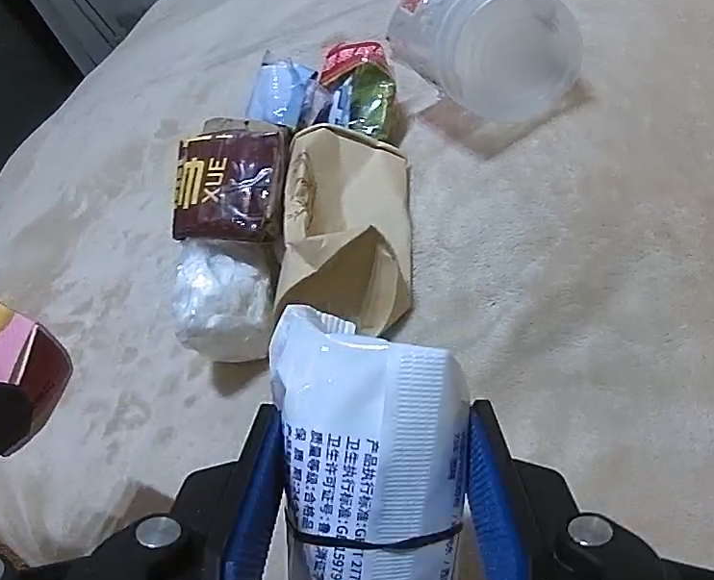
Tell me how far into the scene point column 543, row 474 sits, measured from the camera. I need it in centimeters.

9.2 cm

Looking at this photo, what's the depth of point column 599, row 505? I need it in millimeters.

165 mm

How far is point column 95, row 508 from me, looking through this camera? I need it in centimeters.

26.8 cm

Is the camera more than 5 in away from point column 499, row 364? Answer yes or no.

Yes

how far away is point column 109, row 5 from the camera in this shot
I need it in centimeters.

147.7 cm

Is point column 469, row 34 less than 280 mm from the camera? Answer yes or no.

Yes

